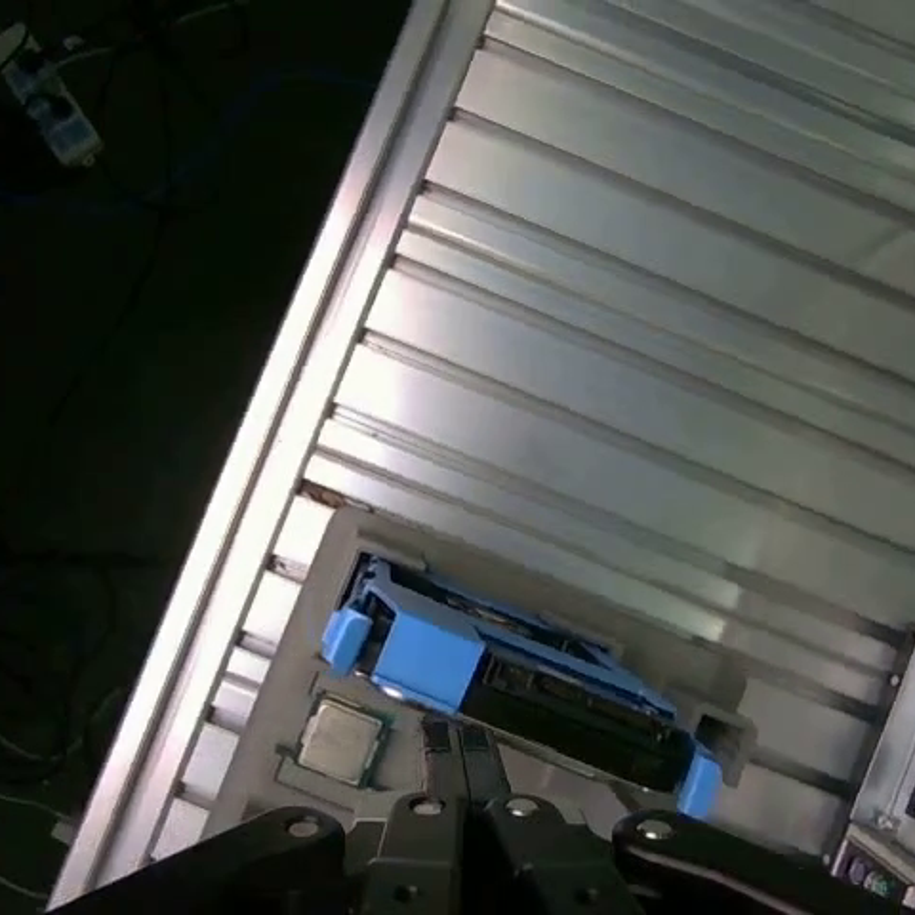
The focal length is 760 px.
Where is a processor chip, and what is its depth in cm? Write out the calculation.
Pixel: (340, 738)
Opposite edges: (306, 727), (375, 755)
Apparent size = √((375 − 306)² + (755 − 727)²) = 74 px
Physical size ≈ 3.4 cm
Distance = focal length × physical size ÷ apparent size = 760 × 3.4 ÷ 74 = 34.9 cm
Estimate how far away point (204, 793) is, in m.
0.364
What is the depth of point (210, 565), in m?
0.365
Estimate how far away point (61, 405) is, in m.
1.178
